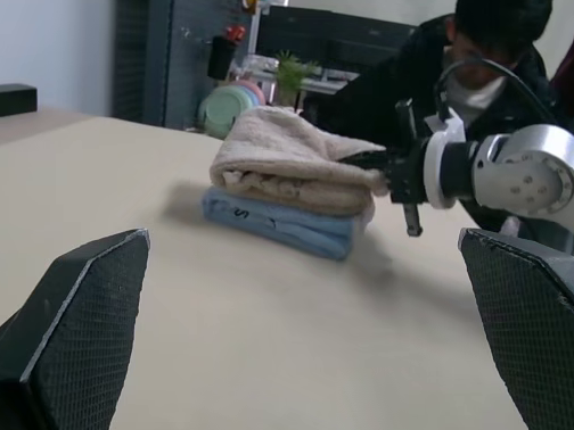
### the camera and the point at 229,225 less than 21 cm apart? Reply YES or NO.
NO

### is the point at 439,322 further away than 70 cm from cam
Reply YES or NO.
NO

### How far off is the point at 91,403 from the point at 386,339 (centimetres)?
Around 24.4 cm.

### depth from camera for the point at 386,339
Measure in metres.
0.289 m, roughly.

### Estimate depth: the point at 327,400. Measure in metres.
The camera is 0.227 m from the point at 327,400.

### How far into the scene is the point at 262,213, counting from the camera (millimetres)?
Estimated at 412 mm.

